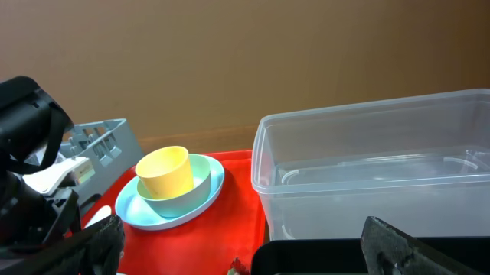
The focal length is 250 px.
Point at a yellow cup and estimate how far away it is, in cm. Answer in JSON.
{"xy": [164, 172], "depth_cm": 34.5}
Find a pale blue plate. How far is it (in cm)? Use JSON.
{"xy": [135, 212], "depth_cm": 39.1}
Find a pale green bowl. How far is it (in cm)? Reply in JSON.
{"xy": [172, 207], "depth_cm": 34.7}
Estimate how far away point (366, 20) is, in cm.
50.3
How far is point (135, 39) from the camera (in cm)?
58.1
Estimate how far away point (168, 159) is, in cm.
36.2
